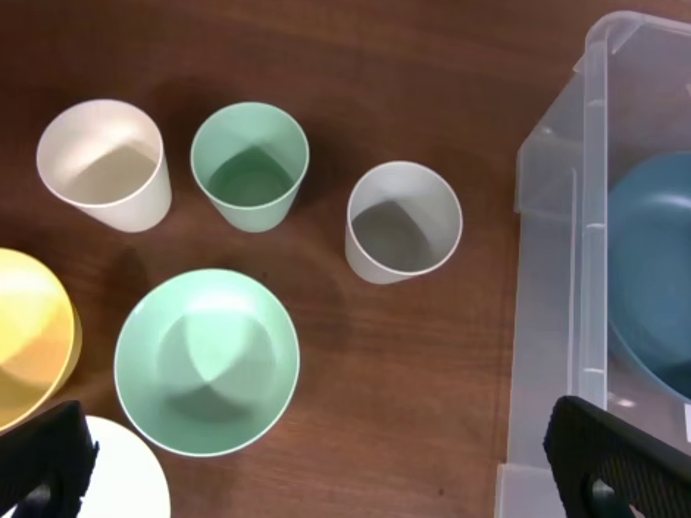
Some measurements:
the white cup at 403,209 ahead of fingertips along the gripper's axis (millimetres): 282
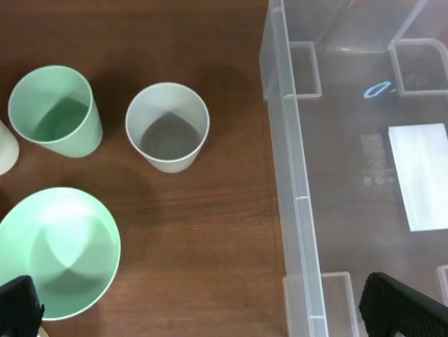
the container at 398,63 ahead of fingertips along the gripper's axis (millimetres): 375
